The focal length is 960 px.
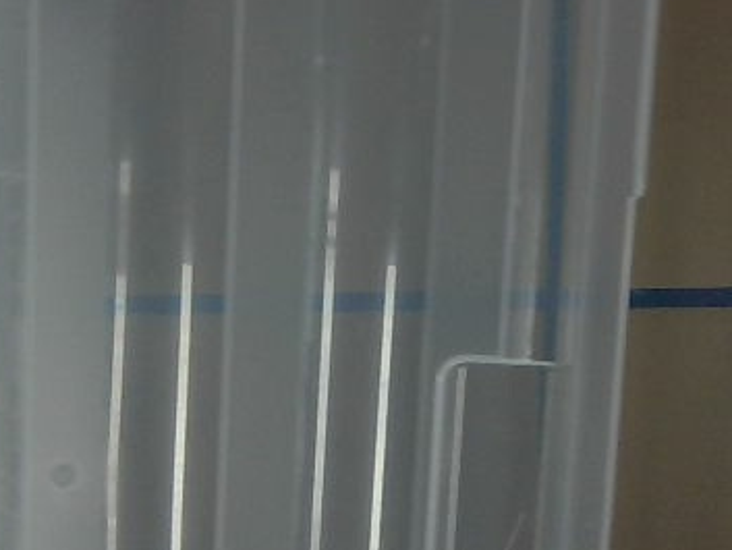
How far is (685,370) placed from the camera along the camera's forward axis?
1.586 feet

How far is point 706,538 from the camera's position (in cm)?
49.4

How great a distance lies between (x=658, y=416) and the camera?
1.596ft

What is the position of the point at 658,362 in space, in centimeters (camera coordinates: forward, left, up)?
(48.3, -14.8, -4.4)

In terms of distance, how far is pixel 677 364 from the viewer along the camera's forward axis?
483 mm

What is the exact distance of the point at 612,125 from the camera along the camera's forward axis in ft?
0.948

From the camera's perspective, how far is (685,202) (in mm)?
474

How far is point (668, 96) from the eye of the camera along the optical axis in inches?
18.42

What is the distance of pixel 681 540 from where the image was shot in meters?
0.494

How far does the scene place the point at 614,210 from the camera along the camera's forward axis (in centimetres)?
29.3
